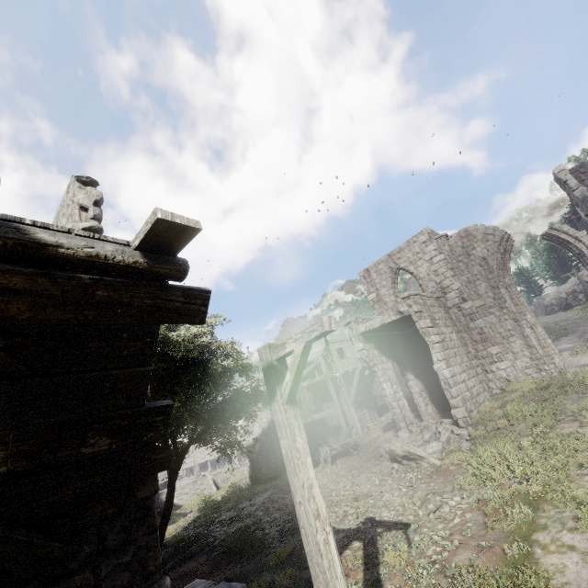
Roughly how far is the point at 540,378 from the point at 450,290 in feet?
20.7

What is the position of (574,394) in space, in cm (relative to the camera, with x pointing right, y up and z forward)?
(1070, -383, 1120)

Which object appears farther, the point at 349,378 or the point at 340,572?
the point at 349,378

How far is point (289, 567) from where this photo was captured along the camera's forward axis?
7555 mm

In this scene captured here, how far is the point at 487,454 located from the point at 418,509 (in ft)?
8.66

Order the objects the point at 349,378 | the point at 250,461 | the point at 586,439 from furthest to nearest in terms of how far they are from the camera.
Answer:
the point at 349,378
the point at 250,461
the point at 586,439

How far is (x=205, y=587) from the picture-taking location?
634cm

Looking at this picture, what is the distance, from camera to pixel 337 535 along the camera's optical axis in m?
8.52

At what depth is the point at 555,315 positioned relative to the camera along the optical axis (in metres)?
41.7

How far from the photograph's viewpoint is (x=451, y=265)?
60.4ft

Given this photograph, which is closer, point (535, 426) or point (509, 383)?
point (535, 426)

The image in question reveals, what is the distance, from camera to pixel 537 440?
8672 mm

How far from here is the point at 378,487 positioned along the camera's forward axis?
10.6 m

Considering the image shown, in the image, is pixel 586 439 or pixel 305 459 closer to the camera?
pixel 305 459

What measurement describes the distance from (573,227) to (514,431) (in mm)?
63232

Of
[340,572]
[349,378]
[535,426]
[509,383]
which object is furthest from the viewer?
[349,378]

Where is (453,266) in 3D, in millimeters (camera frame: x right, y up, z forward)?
(10005, 1701, 18453)

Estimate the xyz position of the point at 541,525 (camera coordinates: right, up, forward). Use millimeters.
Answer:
(4787, -4467, 5684)

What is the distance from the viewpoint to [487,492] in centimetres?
757

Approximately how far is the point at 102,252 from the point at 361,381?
2722 cm

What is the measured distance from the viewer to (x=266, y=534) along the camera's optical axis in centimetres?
1054

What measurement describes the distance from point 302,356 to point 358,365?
22909 millimetres

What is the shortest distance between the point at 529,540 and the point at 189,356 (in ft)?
33.2
